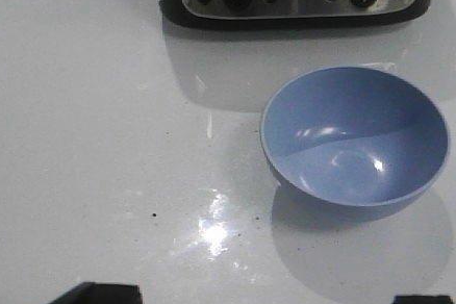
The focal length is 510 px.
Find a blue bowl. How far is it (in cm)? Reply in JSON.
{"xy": [352, 135], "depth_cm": 42.5}
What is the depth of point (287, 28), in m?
0.498
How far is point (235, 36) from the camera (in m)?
0.512
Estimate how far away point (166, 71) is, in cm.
48.1
